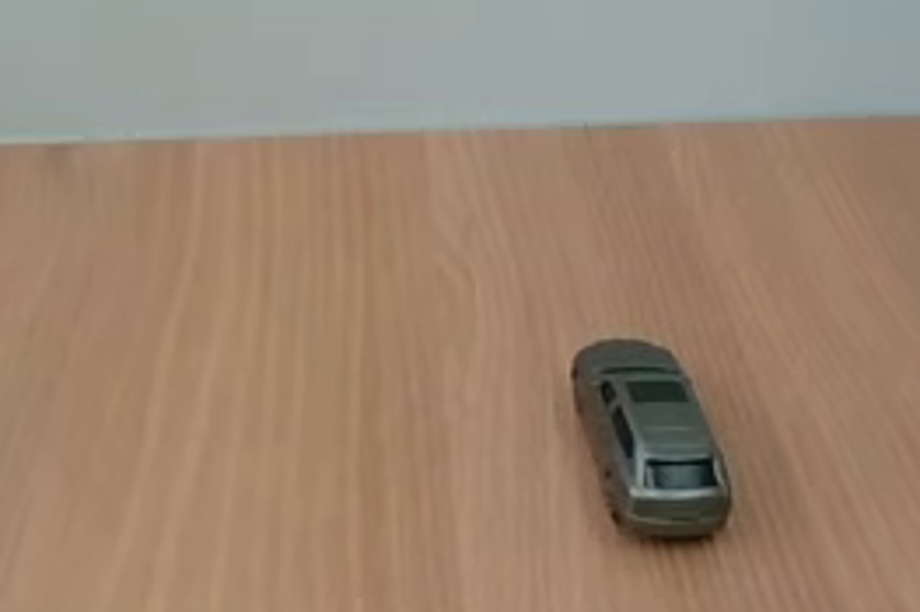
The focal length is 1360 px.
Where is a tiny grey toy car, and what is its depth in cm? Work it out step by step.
Location: (662, 466)
Opposite edges: (596, 457), (706, 420)
Apparent size = sqrt((706 - 596)**2 + (457 - 420)**2) = 116 px
Physical size ~ 2.7 cm
Distance from the camera = focal length * physical size / apparent size = 1360 * 2.7 / 116 = 31.7 cm
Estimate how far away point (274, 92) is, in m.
0.484
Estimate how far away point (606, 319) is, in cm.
38.8
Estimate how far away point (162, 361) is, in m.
0.376
